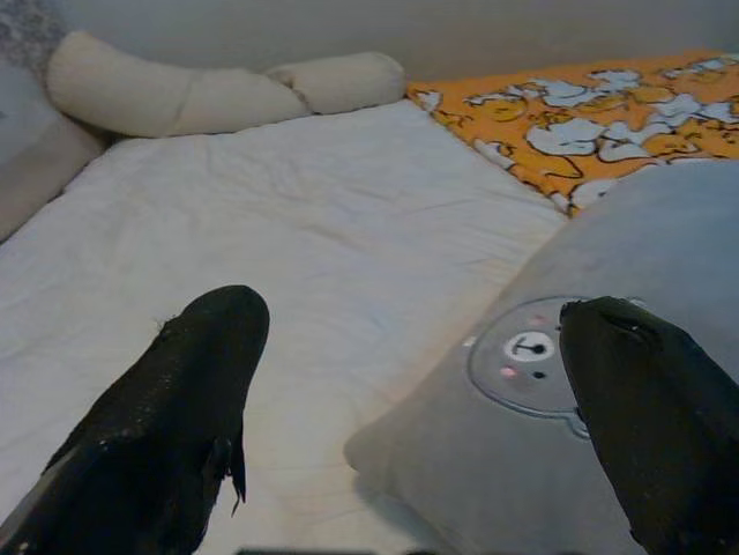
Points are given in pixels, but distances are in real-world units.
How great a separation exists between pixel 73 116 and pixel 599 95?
105.9 centimetres

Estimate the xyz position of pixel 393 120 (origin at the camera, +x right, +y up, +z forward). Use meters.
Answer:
(0.041, 0.322, 0.952)

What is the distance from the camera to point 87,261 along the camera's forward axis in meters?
0.586

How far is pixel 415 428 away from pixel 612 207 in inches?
7.47

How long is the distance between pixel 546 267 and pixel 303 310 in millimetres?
264

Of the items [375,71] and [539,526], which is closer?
[539,526]

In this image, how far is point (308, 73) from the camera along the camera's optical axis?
3.413 ft

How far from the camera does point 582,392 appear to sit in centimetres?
9.3

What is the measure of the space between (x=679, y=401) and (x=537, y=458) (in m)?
0.149

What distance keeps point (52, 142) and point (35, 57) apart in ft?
0.583

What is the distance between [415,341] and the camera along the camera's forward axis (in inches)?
16.82

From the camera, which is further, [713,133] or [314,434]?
[713,133]

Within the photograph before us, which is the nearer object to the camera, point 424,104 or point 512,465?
point 512,465

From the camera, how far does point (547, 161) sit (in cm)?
72.1

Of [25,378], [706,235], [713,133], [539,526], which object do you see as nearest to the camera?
[539,526]

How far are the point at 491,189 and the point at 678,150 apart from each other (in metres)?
0.299

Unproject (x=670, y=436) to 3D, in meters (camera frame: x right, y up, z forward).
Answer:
(0.043, -0.022, 0.068)

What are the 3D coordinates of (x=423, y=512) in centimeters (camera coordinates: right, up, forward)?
(2.5, -11.7, 23.9)

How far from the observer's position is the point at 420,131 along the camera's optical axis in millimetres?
895

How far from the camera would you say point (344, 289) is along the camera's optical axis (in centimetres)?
50.2

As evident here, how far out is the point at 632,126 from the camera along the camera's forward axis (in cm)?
80.7

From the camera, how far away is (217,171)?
2.646ft

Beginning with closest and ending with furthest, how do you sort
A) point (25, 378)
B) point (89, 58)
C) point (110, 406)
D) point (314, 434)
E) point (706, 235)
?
point (110, 406)
point (706, 235)
point (314, 434)
point (25, 378)
point (89, 58)
